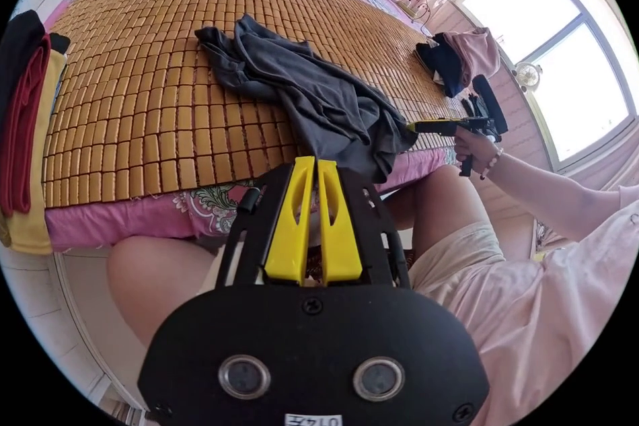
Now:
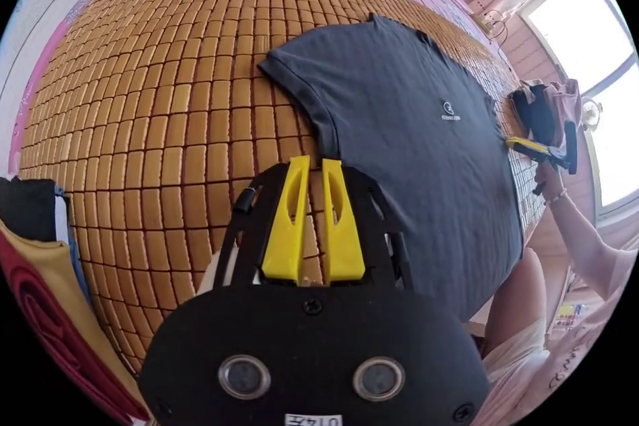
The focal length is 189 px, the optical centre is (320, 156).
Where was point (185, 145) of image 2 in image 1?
[137, 36]
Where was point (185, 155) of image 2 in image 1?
[136, 39]
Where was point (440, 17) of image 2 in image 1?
out of view
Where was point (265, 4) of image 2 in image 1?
out of view
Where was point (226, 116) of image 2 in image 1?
[159, 26]
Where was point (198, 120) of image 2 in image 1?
[145, 28]
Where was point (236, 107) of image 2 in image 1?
[164, 23]
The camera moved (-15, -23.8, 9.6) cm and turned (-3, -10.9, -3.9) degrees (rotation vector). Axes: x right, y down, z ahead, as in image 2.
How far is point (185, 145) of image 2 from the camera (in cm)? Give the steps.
Match in image 1: (137, 36)
Lens distortion: too large to triangulate
Depth by eye ≈ 14.6 cm
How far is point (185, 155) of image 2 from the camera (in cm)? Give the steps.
Match in image 1: (136, 39)
Lens distortion: too large to triangulate
Depth by eye ≈ 14.3 cm
